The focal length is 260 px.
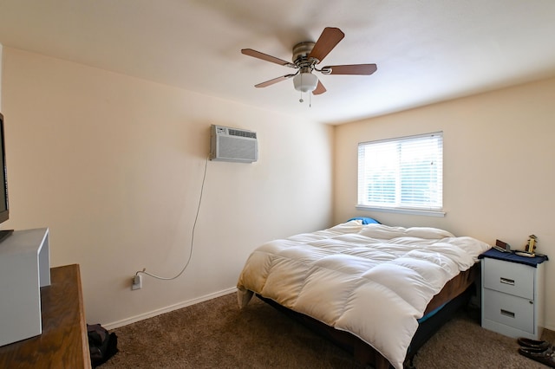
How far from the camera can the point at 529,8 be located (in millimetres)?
1503

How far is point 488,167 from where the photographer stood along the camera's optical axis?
2.83 meters

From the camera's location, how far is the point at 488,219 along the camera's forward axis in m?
2.82

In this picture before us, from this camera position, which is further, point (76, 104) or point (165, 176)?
point (165, 176)

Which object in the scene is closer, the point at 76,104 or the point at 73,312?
the point at 73,312

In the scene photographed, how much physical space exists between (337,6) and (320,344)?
7.76ft

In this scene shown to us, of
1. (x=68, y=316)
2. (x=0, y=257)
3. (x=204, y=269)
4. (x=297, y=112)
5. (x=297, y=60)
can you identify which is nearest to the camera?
(x=0, y=257)

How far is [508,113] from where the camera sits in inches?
106

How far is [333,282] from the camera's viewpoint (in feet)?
5.88

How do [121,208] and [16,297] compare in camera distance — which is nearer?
[16,297]

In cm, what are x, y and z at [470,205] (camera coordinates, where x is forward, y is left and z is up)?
(296, -220, -24)

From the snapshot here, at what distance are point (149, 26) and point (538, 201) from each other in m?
3.65

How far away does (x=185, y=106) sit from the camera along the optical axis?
9.15ft

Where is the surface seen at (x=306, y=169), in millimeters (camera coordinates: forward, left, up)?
(4027, -451, 236)

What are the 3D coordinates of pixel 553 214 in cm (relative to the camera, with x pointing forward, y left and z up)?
(242, -258, -28)

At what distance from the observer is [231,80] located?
256cm

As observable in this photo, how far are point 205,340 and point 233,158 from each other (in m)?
1.81

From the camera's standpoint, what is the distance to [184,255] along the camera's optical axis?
2777 mm

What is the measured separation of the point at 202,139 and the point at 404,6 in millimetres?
2180

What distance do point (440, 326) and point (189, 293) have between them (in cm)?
242

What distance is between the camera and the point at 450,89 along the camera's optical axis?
2.77 m

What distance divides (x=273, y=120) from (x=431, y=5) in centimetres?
229

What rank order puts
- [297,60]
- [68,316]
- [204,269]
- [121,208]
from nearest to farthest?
1. [68,316]
2. [297,60]
3. [121,208]
4. [204,269]
